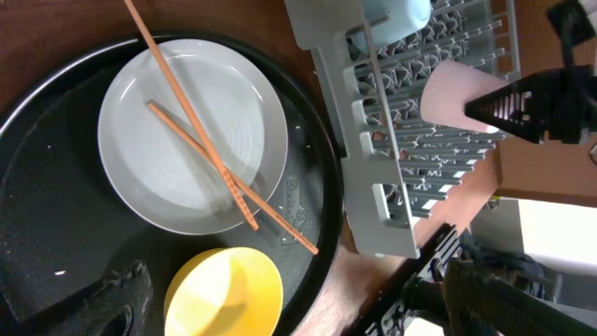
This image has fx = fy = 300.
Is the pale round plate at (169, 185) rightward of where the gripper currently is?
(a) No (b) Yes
a
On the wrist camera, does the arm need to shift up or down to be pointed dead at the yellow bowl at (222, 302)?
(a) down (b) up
a
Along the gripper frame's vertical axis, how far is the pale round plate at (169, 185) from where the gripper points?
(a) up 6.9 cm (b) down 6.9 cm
b
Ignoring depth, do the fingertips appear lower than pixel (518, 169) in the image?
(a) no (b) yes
b
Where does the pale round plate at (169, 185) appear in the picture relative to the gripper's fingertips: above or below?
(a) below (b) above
b
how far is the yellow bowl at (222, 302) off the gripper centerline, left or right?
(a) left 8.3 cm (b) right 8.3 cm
a
